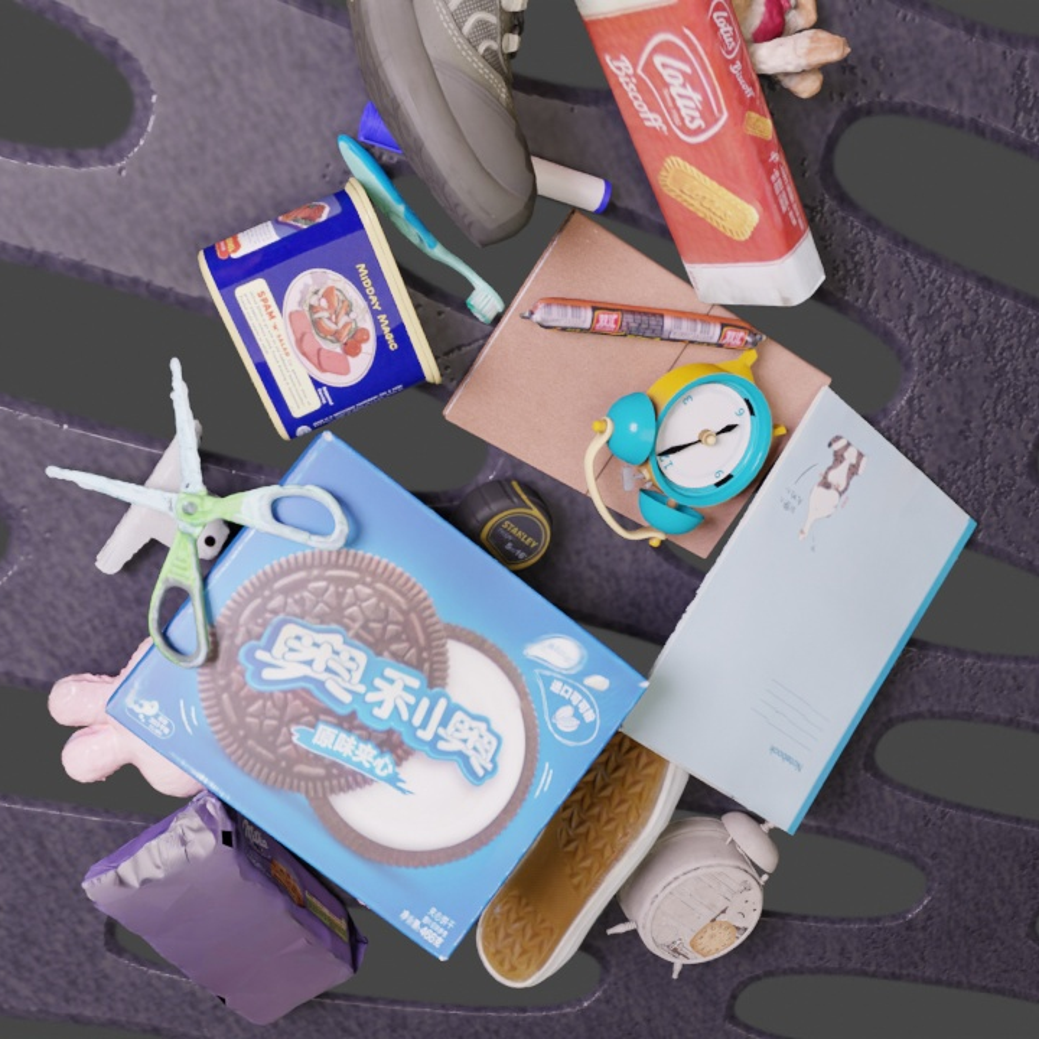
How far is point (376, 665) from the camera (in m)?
0.72
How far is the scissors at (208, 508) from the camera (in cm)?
71.1
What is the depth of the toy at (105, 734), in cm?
78.8
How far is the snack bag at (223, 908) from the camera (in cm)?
84.2
